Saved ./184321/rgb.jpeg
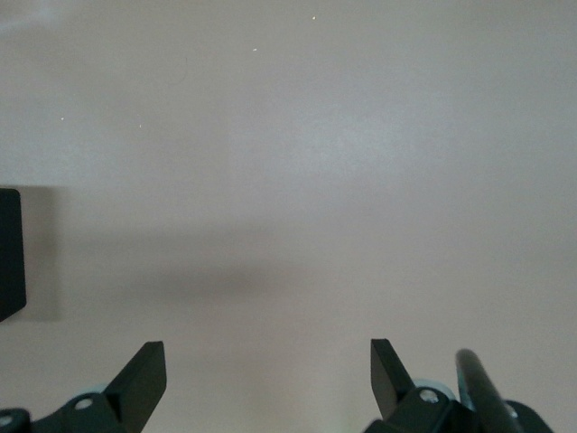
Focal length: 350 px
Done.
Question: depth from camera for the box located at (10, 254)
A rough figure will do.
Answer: Roughly 61 centimeters

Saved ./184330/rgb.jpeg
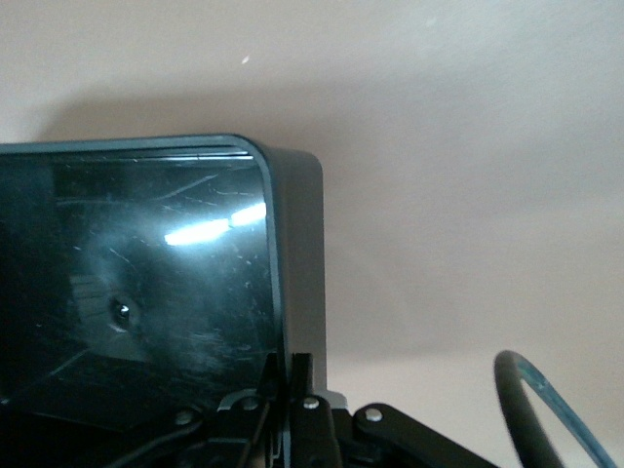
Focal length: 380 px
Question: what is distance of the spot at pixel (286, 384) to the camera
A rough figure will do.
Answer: Roughly 14 centimeters

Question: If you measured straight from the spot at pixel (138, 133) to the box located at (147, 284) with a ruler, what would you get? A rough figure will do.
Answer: Roughly 14 centimeters

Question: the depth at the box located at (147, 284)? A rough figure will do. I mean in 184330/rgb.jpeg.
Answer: Roughly 26 centimeters

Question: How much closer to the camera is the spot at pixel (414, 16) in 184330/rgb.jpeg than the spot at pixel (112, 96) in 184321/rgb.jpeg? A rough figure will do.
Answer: 35 centimeters

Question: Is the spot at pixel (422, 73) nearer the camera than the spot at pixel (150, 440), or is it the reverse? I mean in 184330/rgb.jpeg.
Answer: The spot at pixel (150, 440)

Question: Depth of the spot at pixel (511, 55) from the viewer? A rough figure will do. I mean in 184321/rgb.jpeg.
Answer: Roughly 59 centimeters

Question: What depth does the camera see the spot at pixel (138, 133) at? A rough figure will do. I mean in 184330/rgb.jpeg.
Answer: Roughly 31 centimeters

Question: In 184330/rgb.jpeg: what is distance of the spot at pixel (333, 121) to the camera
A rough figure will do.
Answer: Roughly 29 centimeters

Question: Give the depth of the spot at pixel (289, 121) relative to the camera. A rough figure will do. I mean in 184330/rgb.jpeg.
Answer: Roughly 30 centimeters

